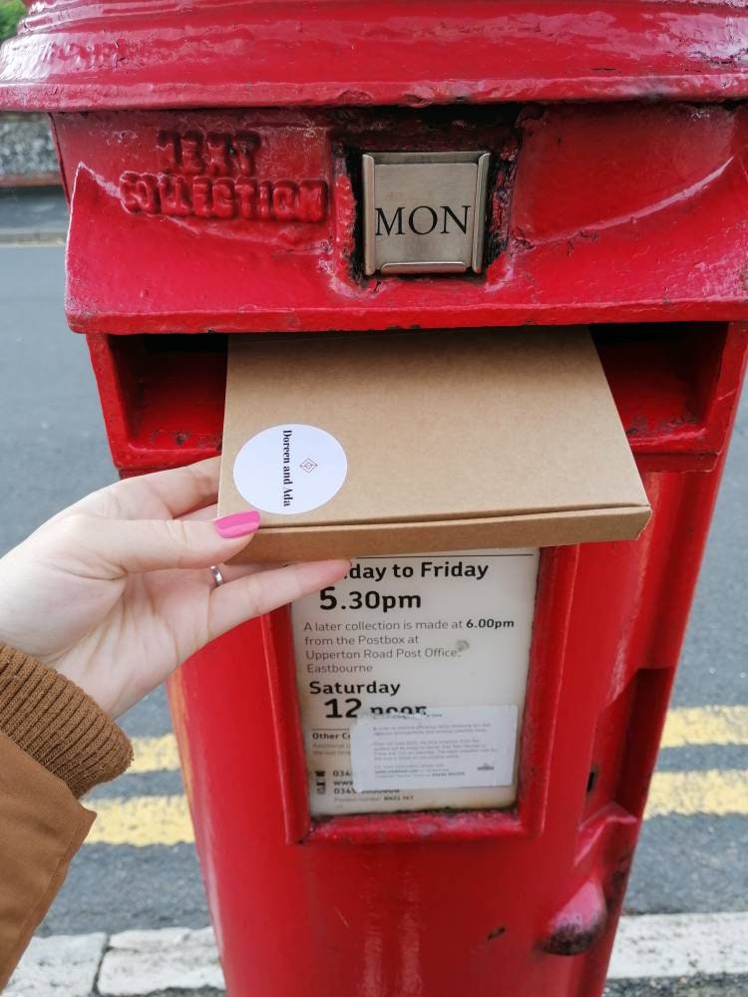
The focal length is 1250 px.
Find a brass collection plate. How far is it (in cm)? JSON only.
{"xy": [424, 211], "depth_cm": 44.9}
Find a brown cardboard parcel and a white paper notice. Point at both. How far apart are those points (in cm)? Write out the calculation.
Brown cardboard parcel: pixel (432, 441), depth ~ 47.5 cm
White paper notice: pixel (413, 669), depth ~ 58.1 cm
Gap in the image plane ~ 10.1 cm
Depth gap = 58.1 - 47.5 = 10.6 cm
Straight-line distance = sqrt(gap in the image plane**2 + depth gap**2) = sqrt(10.1**2 + 10.6**2) = 14.6 cm
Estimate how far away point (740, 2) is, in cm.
45.2
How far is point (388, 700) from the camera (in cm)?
59.3
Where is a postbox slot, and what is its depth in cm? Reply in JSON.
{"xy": [197, 377], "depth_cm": 52.8}
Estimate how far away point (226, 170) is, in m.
0.448
